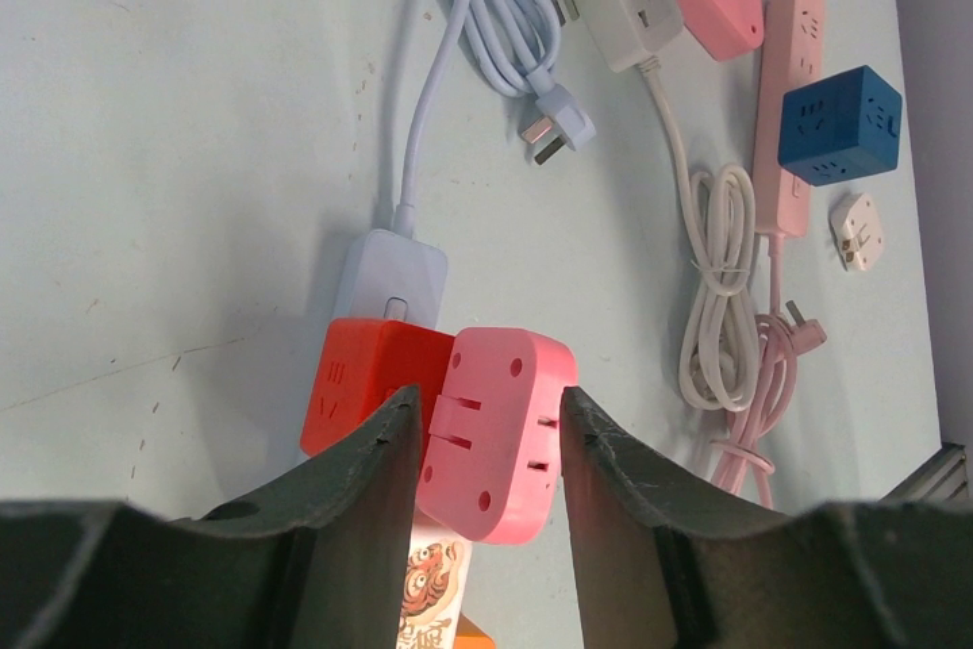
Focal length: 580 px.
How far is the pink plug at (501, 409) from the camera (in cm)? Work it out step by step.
Physical size ≈ 6.3 cm
Endpoints: (477, 539), (517, 330)
Size in pixels = √((517 − 477)² + (539 − 330)²) = 213 px
Distance from the camera = focal length × physical size / size in pixels = 580 × 6.3 / 213 = 17.2 cm
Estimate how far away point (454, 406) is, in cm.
19.6
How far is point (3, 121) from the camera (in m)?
0.210
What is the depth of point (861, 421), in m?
0.569
